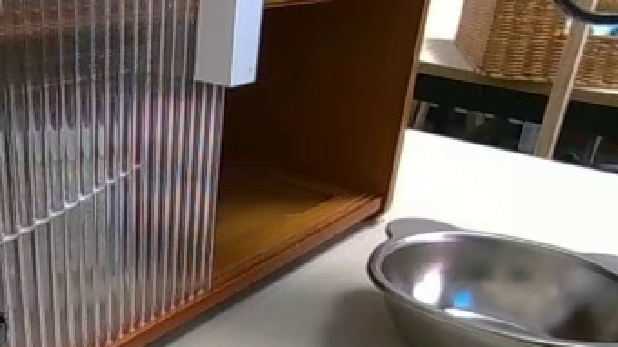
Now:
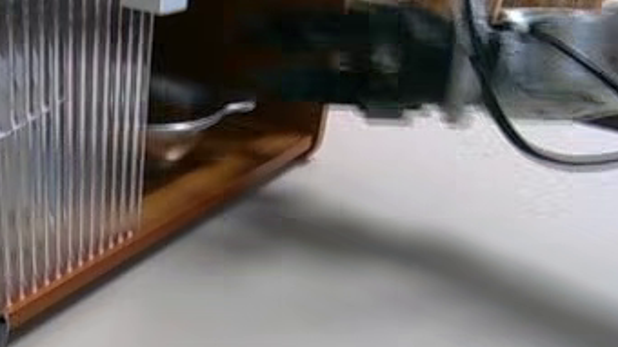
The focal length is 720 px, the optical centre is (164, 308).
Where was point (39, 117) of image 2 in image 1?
[117, 181]
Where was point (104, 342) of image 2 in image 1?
out of view
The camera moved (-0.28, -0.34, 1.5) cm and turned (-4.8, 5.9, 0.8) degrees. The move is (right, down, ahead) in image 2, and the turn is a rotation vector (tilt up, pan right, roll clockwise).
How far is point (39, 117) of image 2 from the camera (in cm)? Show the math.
Same point in image 1: (117, 181)
Lens distortion: small
Without the rotation = (117, 181) rotated by (4.8, -5.9, -0.8) degrees = (38, 117)
Disparity in x = 38 - 39 = -1 px, too small to triangulate
Estimated depth ≈ 28.1 cm
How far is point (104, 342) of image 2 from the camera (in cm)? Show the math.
Same point in image 1: out of view, so can't triangulate
Estimated depth ≈ 32.7 cm
